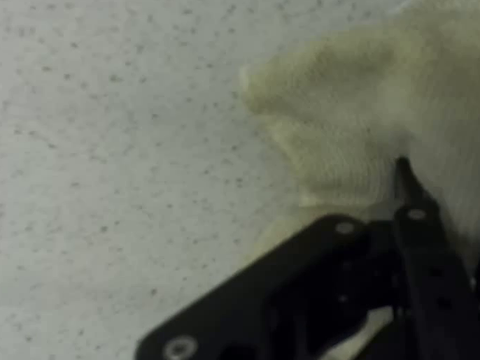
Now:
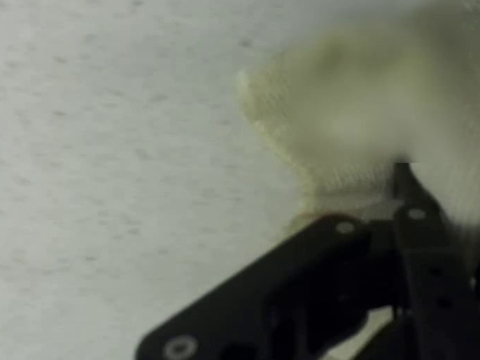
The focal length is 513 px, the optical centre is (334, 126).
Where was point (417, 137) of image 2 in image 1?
moved
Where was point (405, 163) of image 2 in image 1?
moved
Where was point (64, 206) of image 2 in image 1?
out of view
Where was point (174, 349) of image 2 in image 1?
on the gripper
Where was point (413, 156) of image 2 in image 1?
moved
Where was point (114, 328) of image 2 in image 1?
out of view
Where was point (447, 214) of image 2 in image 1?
moved
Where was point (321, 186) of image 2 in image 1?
moved
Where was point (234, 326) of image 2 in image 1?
on the gripper
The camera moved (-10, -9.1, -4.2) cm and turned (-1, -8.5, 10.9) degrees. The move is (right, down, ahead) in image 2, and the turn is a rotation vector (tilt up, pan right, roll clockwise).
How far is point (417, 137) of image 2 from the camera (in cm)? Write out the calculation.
In image 1: it moved, so can't triangulate
Depth ≈ 14.7 cm
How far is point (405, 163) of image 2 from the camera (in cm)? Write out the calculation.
In image 1: it moved, so can't triangulate
Depth ≈ 16.0 cm
